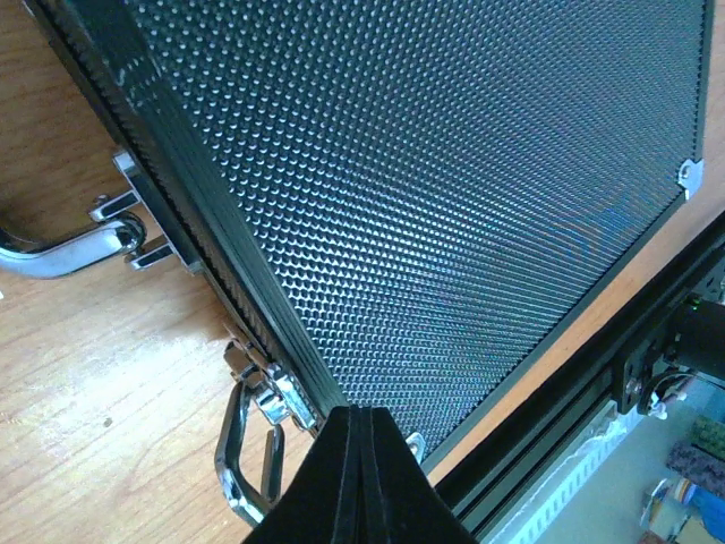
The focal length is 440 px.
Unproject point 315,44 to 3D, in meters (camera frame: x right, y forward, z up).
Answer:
(-0.010, 0.106, 0.055)

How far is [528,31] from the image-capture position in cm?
14.5

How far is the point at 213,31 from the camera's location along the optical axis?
0.301 feet

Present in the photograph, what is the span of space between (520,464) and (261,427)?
8.40 inches

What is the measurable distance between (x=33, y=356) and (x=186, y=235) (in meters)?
0.062

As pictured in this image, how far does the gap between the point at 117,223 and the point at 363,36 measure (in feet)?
0.259

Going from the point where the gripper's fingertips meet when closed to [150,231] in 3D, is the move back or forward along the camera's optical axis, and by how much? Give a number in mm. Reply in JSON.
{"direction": "forward", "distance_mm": 36}

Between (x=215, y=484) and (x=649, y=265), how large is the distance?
1.168ft

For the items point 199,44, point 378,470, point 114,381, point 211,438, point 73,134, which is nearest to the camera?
point 378,470

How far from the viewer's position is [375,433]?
3.00 inches

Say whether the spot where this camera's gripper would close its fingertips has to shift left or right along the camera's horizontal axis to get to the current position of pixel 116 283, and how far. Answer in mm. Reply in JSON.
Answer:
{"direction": "left", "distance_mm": 72}

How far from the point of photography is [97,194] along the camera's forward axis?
12.1 cm

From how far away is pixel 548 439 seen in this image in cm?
32.3

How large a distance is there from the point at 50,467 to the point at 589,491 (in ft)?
1.457

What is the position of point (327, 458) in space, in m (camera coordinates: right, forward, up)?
(-0.005, 0.069, -0.029)

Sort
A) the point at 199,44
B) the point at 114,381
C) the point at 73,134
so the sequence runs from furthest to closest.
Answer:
the point at 114,381
the point at 73,134
the point at 199,44

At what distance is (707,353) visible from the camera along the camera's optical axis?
0.364 metres

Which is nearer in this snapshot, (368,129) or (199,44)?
(199,44)

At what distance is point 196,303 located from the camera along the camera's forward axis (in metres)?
0.145

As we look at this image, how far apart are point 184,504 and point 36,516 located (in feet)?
0.150

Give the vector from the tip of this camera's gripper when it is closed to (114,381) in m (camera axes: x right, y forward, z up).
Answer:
(-0.076, 0.041, 0.001)

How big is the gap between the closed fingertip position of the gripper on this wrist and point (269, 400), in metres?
0.034

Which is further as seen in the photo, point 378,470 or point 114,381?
point 114,381

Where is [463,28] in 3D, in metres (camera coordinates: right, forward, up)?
(0.031, 0.131, 0.073)

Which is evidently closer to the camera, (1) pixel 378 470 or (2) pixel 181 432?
(1) pixel 378 470

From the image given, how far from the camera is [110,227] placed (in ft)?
0.365

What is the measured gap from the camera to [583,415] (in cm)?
36.0
